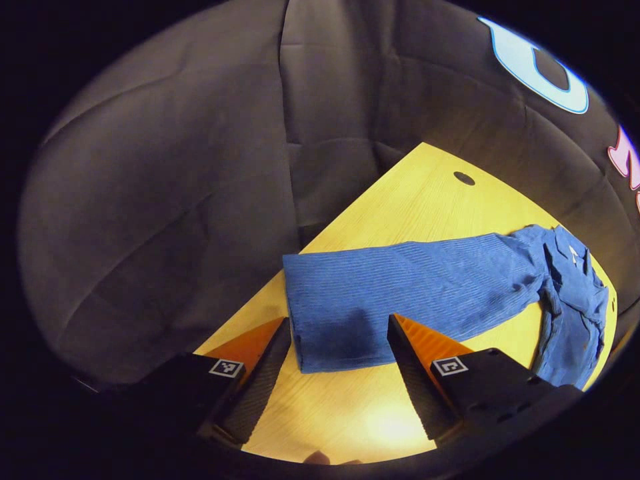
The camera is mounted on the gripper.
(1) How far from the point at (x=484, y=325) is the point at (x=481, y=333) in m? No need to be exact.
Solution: 0.01 m
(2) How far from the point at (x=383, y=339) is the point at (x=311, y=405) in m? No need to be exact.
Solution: 0.09 m
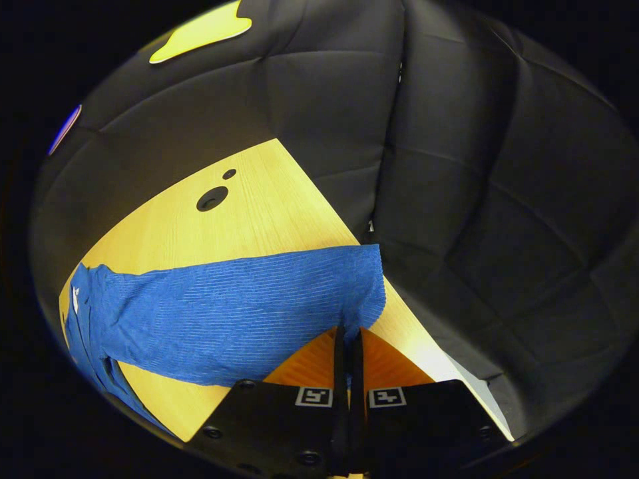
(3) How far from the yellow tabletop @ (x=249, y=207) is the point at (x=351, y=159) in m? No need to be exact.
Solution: 0.33 m
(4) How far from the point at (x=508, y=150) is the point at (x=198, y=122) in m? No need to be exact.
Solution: 0.56 m
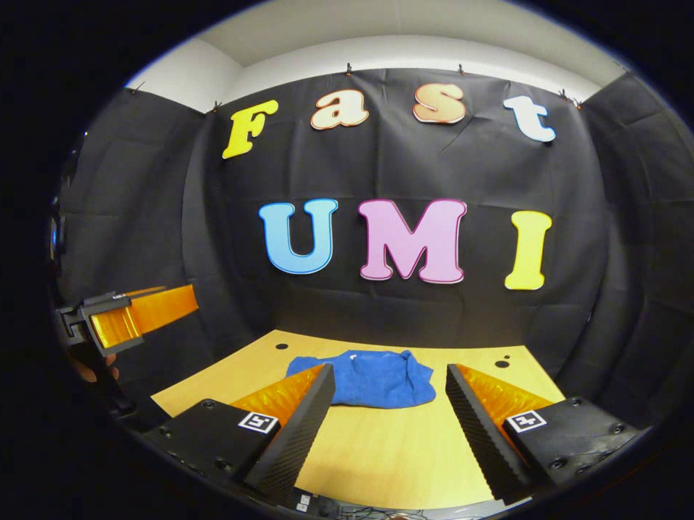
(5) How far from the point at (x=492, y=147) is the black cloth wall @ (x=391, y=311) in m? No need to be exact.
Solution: 0.80 m
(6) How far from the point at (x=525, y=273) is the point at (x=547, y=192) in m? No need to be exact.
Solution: 0.36 m
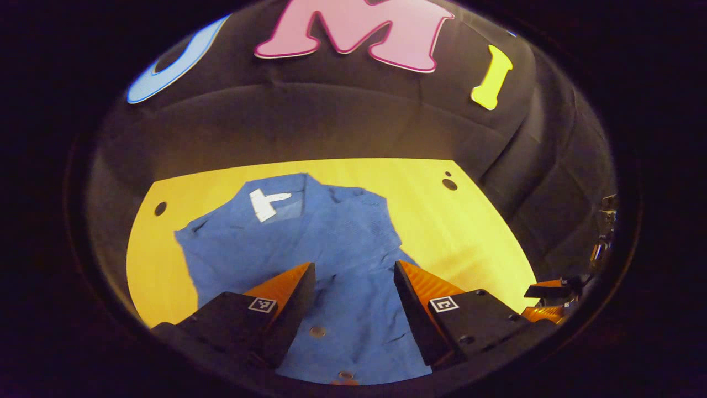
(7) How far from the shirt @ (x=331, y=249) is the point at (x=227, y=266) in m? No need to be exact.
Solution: 0.19 m
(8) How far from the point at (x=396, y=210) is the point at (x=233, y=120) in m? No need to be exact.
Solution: 0.42 m
